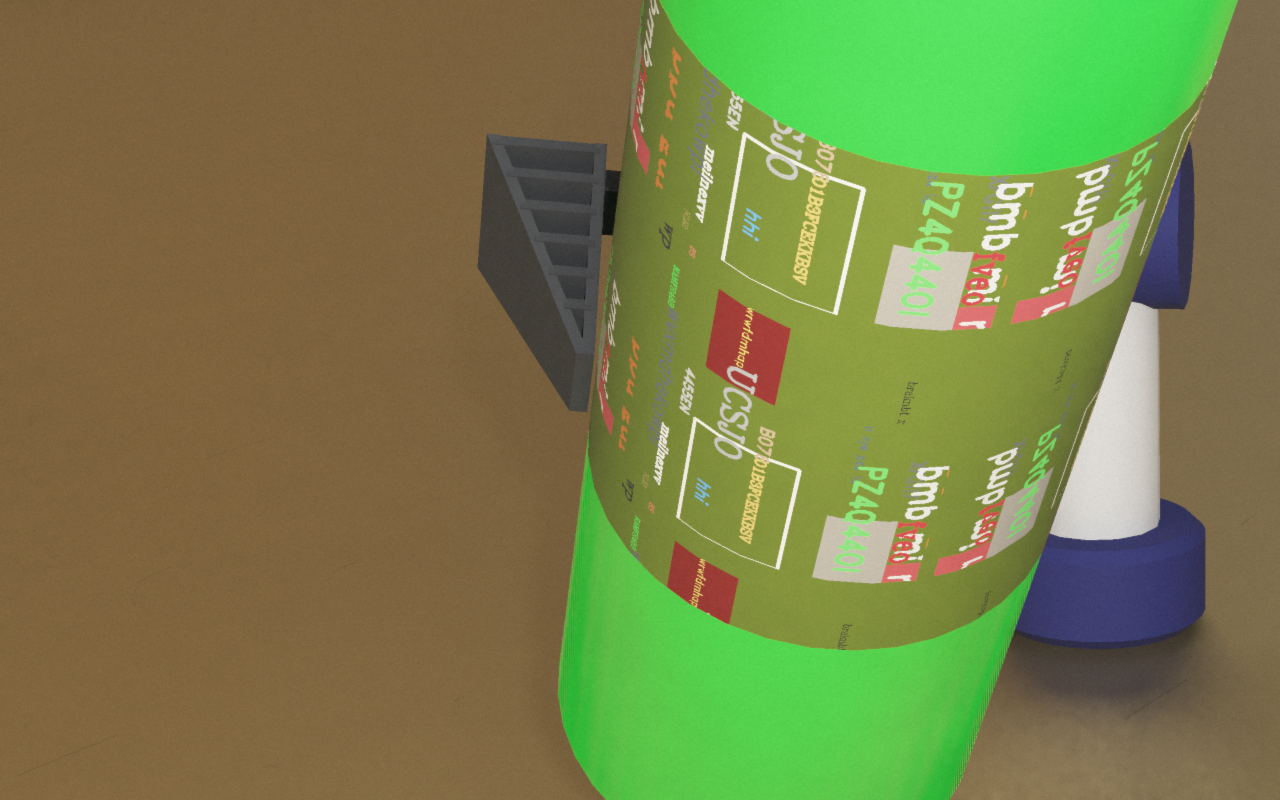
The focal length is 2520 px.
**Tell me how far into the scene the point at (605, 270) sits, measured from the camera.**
58.1 inches

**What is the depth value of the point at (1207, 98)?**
77.1 inches

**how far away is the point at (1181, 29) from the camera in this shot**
13.7 inches

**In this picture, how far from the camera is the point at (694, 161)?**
14.9 inches

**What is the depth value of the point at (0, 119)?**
87.5 inches

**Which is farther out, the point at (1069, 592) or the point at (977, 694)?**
The point at (1069, 592)

